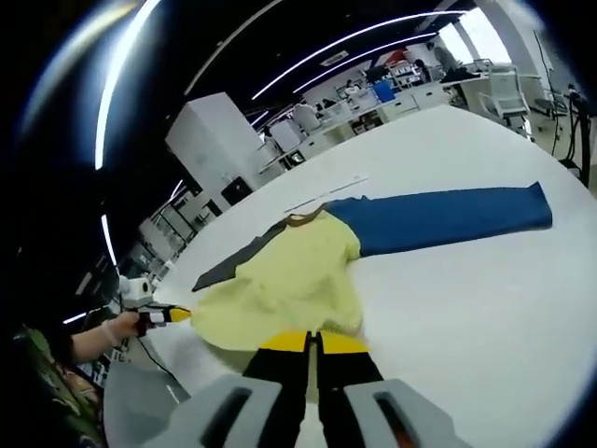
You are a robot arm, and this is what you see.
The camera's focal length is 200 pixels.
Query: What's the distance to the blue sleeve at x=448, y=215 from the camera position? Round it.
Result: about 23 centimetres
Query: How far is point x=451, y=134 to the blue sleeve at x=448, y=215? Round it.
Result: about 36 centimetres
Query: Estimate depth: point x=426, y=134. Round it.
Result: about 47 centimetres
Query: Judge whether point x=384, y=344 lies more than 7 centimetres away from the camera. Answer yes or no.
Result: yes
